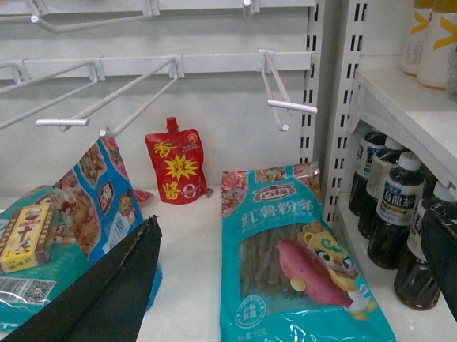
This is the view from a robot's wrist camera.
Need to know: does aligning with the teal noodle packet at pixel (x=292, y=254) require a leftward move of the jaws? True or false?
False
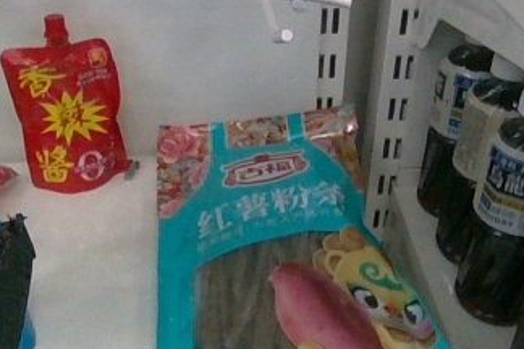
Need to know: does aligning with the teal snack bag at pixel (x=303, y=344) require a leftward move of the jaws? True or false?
False
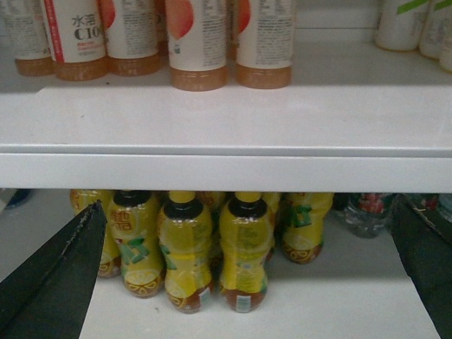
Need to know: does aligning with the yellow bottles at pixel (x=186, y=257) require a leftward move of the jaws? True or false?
True
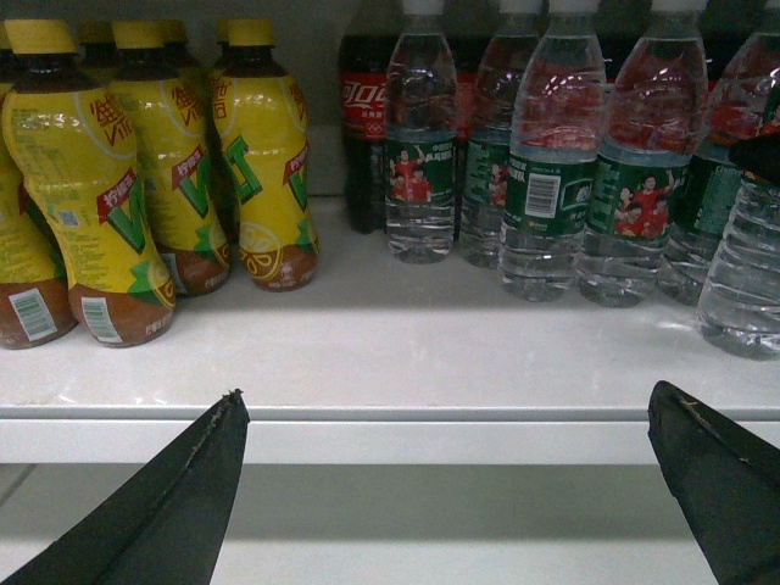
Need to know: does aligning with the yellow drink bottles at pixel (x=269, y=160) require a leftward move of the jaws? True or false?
True
